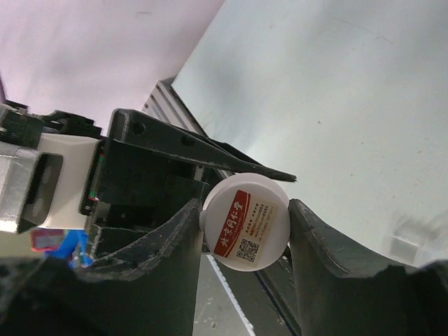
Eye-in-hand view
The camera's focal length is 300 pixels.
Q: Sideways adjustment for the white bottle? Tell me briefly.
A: Roughly 0.1 cm to the left.
